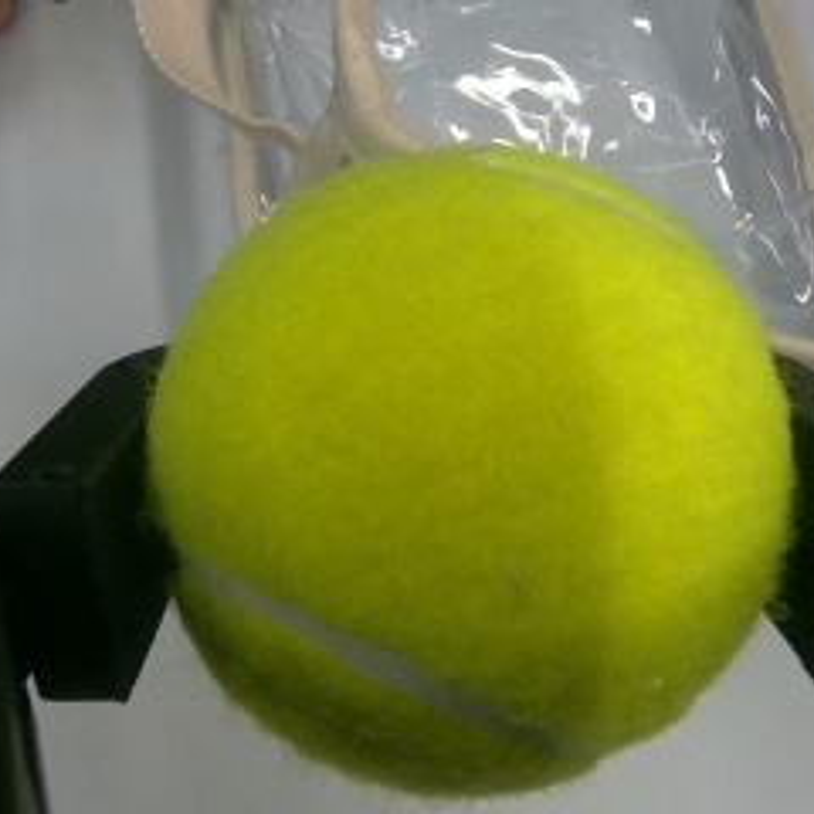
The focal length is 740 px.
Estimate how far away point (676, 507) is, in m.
0.067
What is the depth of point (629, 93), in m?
0.330
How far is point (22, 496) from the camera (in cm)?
7.1
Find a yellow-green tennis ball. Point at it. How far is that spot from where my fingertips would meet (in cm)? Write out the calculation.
Where the fingertips would meet: at (450, 449), depth ≈ 11.2 cm
Yellow-green tennis ball: at (462, 462), depth ≈ 6.5 cm
Ahead = object depth - fingertip depth = 6.5 - 11.2 = -4.7 cm
Right of the fingertips ≈ -0.3 cm
Down from the fingertips ≈ -0.2 cm
Straight-line distance = √(ahead² + right² + down²) = √((-4.7)² + (-0.3)² + (-0.2)²) = 4.7 cm
